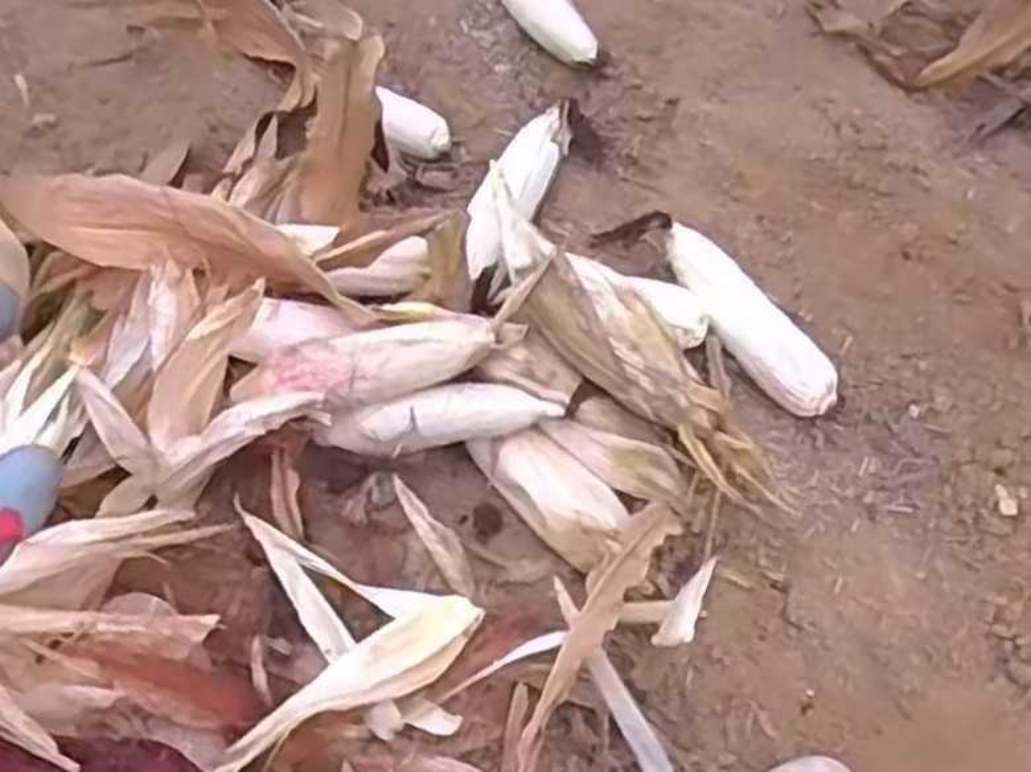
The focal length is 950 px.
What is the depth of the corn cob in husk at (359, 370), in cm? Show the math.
Edge pixels: (230, 393), (520, 338)
Real size ≈ 24.0 cm
Size in pixels = √((520 − 230)² + (393 − 338)²) = 295 px
Distance = focal length × real size / size in pixels = 950 × 24.0 / 295 = 77.3 cm
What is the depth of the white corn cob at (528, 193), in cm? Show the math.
Edge pixels: (564, 98), (474, 281)
Real size ≈ 19.0 cm
Size in pixels = √((564 − 474)² + (281 − 98)²) = 204 px
Distance = focal length × real size / size in pixels = 950 × 19.0 / 204 = 88.5 cm
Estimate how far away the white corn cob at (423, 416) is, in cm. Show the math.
Edge pixels: (319, 444), (546, 400)
Real size ≈ 19.0 cm
Size in pixels = √((546 − 319)² + (444 − 400)²) = 231 px
Distance = focal length × real size / size in pixels = 950 × 19.0 / 231 = 78.1 cm
